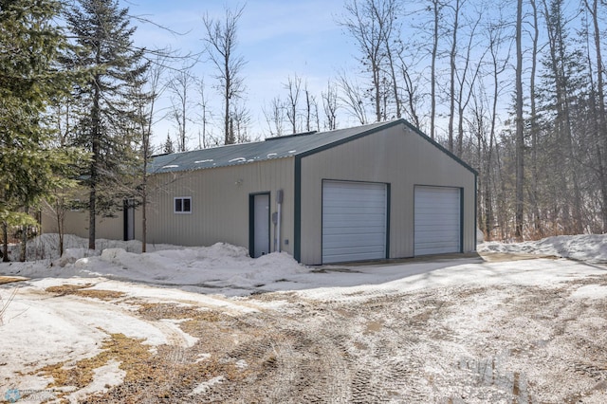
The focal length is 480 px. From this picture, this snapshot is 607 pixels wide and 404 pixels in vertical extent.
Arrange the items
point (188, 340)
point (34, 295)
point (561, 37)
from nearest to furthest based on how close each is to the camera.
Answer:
1. point (188, 340)
2. point (34, 295)
3. point (561, 37)

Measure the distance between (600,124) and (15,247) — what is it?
23.1 meters

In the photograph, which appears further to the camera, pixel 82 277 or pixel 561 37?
pixel 561 37

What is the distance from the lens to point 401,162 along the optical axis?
45.1 feet

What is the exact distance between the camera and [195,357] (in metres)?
4.48

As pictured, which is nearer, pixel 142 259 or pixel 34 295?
pixel 34 295

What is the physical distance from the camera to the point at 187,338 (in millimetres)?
5164

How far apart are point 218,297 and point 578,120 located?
2218 centimetres

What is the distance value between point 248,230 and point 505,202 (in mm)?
19301

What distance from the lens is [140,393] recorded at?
359 centimetres

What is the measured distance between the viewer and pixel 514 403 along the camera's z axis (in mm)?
3441

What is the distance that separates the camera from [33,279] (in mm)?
9875

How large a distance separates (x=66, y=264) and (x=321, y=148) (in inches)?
263

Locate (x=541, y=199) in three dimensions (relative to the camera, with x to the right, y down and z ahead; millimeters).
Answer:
(12194, -122, 24531)

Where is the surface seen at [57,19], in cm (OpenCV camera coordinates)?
(-310, -230, 601)

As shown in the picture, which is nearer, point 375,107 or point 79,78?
point 79,78

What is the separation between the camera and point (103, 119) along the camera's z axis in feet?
47.2

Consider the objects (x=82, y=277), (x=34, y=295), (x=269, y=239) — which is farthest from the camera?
(x=269, y=239)

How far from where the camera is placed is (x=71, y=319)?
19.4 feet

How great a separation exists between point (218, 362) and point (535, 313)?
4258 millimetres

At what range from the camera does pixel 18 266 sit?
11.7 metres

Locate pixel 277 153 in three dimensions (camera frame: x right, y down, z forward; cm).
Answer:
(-69, -130, 1273)

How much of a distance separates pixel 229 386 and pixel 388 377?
1.32 meters
